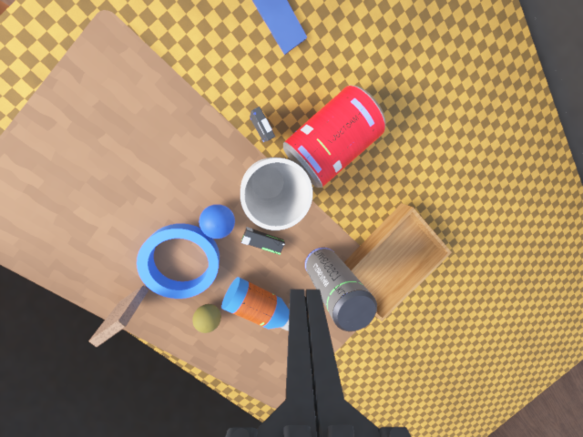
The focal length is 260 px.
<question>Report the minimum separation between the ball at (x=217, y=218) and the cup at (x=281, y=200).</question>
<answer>2.9 cm</answer>
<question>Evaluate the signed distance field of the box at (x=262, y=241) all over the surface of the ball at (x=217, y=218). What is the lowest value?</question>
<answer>1.9 cm</answer>
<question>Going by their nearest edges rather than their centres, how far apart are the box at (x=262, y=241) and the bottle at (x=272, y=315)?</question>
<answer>5.0 cm</answer>
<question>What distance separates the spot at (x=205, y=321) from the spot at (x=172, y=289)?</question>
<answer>6.4 cm</answer>
